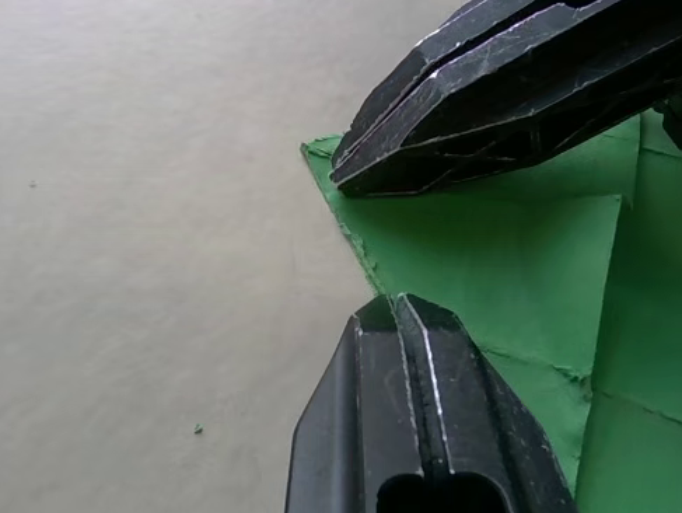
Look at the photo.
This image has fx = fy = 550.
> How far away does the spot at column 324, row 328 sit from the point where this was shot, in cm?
10.3 cm
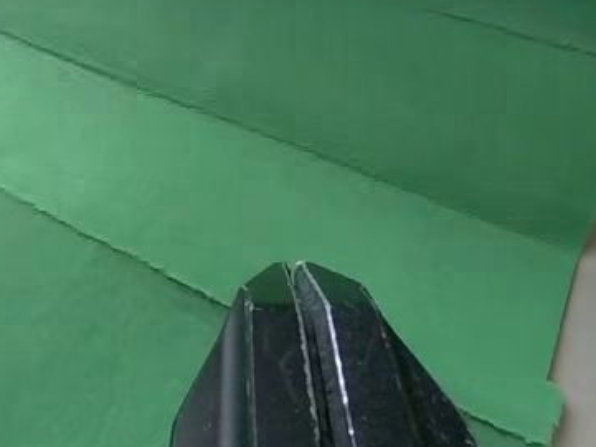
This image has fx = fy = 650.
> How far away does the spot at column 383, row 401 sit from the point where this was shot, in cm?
6.3 cm
